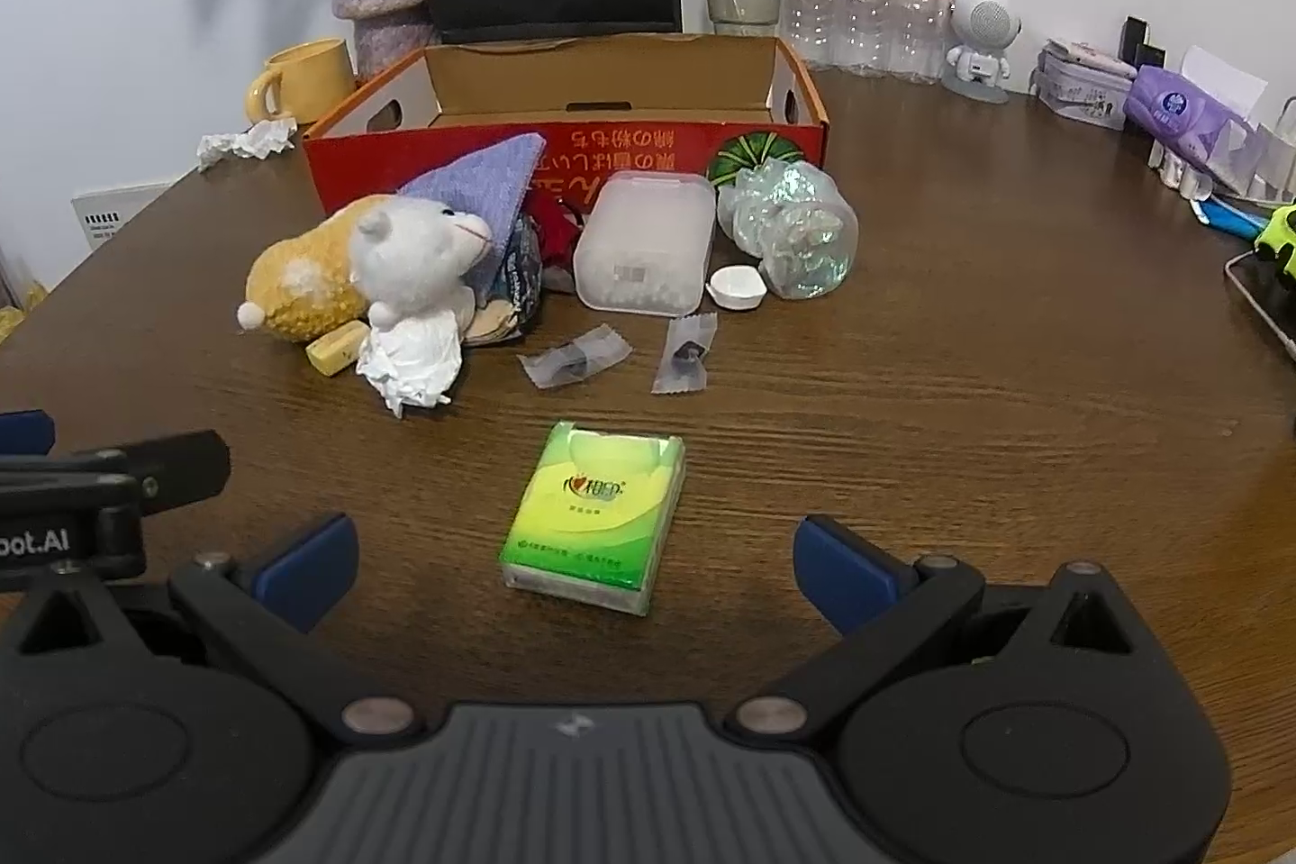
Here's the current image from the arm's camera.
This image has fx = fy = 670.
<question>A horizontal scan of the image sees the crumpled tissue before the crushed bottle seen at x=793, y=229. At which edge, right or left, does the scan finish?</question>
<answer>right</answer>
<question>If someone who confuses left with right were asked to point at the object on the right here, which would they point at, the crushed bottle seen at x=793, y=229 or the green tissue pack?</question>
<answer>the green tissue pack</answer>
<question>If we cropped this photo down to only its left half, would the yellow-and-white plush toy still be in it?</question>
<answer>yes</answer>
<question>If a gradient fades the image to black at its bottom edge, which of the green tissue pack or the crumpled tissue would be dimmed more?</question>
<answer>the green tissue pack</answer>
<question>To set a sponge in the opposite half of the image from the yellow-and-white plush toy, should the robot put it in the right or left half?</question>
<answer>right</answer>
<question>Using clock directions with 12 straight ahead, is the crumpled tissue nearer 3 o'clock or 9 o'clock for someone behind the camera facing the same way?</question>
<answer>9 o'clock</answer>
